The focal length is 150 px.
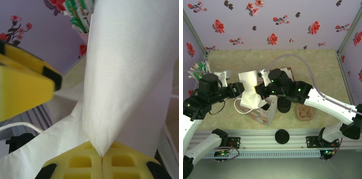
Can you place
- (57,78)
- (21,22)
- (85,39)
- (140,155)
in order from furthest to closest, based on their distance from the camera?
(21,22)
(85,39)
(57,78)
(140,155)

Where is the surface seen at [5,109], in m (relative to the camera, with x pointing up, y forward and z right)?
(-0.012, 0.090, -0.050)

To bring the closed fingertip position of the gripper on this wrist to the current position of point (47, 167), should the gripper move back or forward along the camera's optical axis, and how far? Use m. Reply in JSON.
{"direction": "back", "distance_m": 0.031}

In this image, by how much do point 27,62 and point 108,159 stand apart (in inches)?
4.61

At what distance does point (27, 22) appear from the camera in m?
0.51

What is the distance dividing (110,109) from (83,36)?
16.29 inches

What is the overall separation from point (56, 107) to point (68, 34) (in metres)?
0.48

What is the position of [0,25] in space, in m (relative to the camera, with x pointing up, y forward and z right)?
(0.203, 0.476, -0.283)

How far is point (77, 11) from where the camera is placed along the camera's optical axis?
37.1 centimetres

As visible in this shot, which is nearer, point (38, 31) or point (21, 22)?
point (21, 22)

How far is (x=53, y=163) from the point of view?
0.212ft

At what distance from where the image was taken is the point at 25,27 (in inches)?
20.37

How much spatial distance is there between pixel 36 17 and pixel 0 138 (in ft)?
1.62

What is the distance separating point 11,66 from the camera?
9.4 centimetres

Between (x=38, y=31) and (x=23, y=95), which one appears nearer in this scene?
(x=23, y=95)

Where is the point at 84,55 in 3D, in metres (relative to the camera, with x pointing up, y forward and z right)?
(0.159, 0.687, -0.023)

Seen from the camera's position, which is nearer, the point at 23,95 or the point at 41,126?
the point at 23,95

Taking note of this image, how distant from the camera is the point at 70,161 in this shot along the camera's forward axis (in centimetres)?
6.9

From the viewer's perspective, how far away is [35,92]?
10.0 cm

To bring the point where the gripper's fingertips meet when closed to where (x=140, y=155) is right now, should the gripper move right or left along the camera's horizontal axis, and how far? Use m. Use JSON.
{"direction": "right", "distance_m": 0.017}

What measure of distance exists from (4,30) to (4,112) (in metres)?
0.50

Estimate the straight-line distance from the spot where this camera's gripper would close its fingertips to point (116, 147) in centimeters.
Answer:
1.7

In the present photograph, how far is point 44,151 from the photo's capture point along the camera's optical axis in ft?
0.49

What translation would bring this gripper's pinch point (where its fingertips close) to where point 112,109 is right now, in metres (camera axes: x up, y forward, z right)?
(0.027, -0.021, 0.004)

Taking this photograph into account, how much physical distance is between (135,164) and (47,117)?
0.53 m

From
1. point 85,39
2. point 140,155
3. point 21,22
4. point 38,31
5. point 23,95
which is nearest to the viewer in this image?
point 140,155

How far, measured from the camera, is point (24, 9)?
48.8 cm
